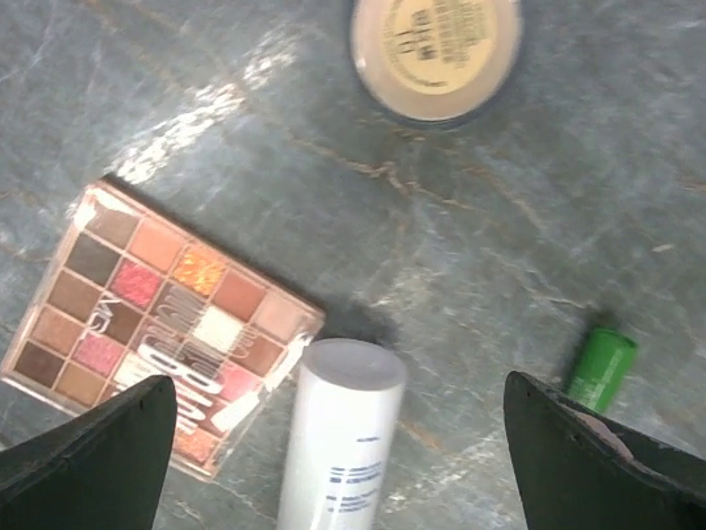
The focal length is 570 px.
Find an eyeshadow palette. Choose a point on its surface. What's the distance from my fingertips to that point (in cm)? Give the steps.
Where the fingertips would meet: pixel (336, 388), depth ≈ 14.9 cm
Eyeshadow palette: pixel (151, 305), depth ≈ 23.7 cm
Forward = object depth - fingertip depth = 23.7 - 14.9 = 8.8 cm
Right of the fingertips ≈ -7.8 cm
Down from the fingertips ≈ -2.3 cm
Straight-line distance = sqrt(forward^2 + right^2 + down^2) = sqrt(8.8^2 + (-7.8)^2 + (-2.3)^2) = 12.0 cm
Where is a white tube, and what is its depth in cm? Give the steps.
Position in the image: (353, 374)
Edges: (284, 479), (380, 494)
Span in the image = sqrt((380 - 284)^2 + (494 - 479)^2) = 97 px
Physical span ≈ 4.1 cm
Depth = focal length * physical span / span in the image = 570 * 4.1 / 97 = 24.1 cm
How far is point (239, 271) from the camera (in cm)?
23.2
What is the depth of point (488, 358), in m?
0.256
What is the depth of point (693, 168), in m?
0.224
